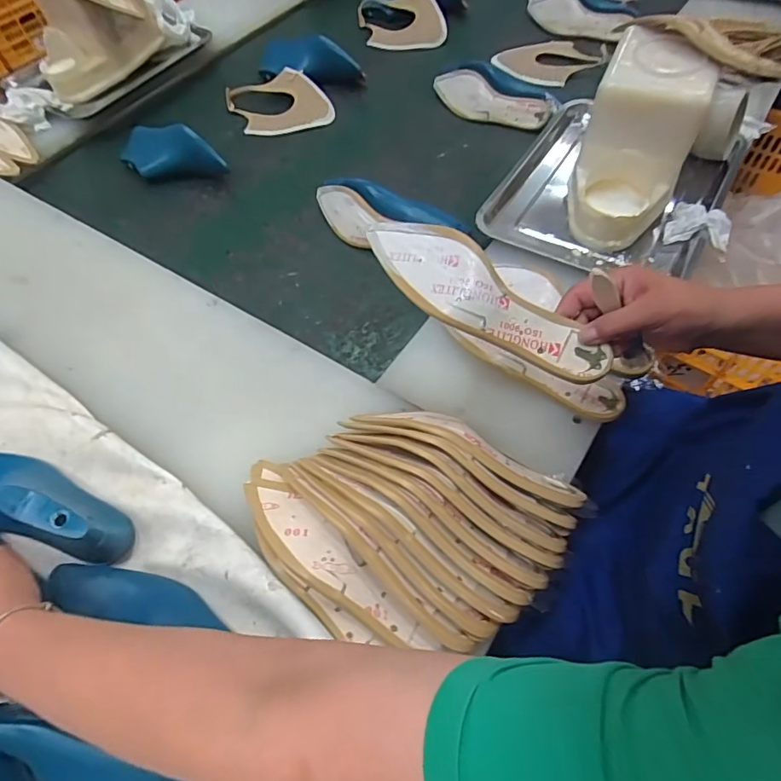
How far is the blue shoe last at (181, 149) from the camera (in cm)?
87.3
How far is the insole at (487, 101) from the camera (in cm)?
93.4
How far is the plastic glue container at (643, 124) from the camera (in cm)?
63.9
